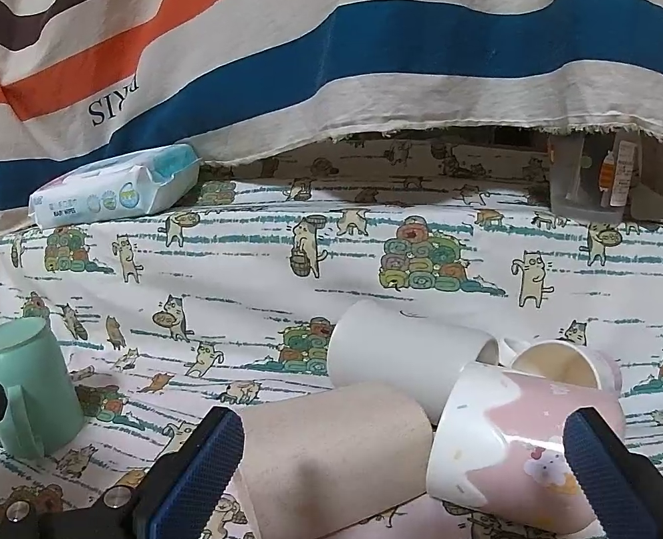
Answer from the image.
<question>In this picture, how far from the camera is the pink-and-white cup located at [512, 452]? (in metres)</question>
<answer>around 0.162 m</answer>
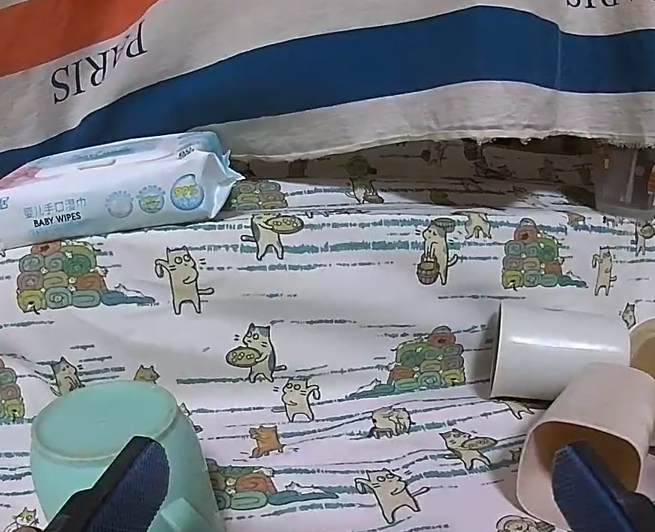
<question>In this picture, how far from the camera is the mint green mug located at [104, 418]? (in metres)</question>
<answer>around 0.176 m</answer>
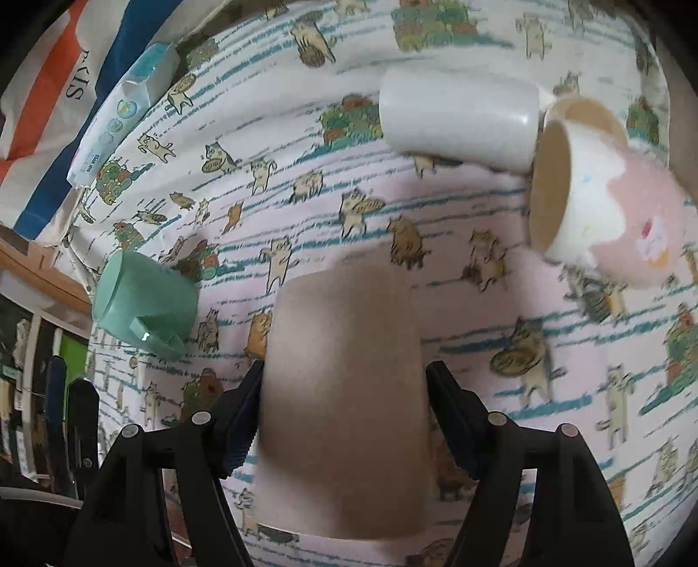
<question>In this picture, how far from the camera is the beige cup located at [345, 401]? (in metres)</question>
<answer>around 0.074 m</answer>
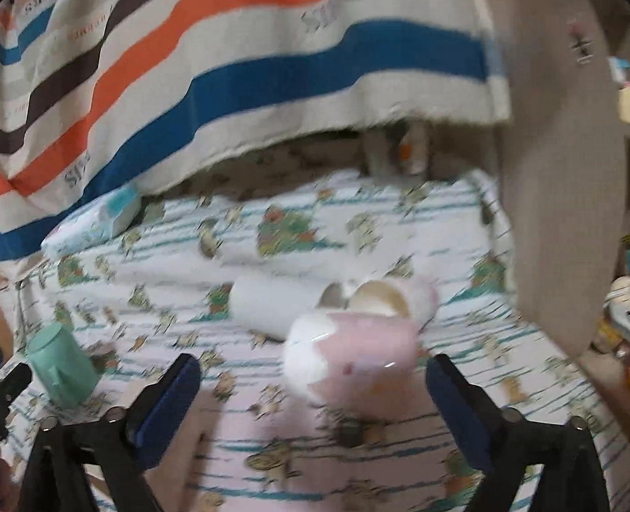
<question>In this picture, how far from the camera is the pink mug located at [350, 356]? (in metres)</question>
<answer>around 0.179 m</answer>
